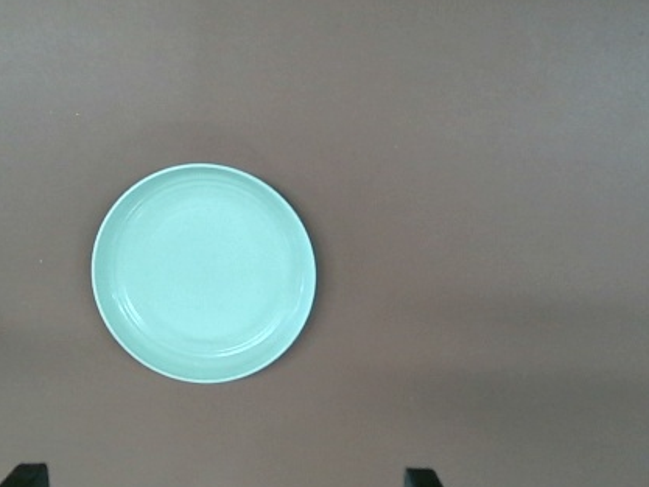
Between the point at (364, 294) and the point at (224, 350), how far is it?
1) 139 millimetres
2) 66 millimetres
1
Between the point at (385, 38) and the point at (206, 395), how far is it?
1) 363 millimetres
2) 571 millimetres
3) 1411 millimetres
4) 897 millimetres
1
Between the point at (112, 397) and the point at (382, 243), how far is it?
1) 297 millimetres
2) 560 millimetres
1
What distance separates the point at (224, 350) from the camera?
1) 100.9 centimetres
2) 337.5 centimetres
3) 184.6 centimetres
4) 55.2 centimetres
4
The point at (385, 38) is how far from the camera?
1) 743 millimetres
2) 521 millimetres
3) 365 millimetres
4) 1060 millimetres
2
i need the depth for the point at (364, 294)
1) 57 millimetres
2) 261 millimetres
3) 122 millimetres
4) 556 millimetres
4
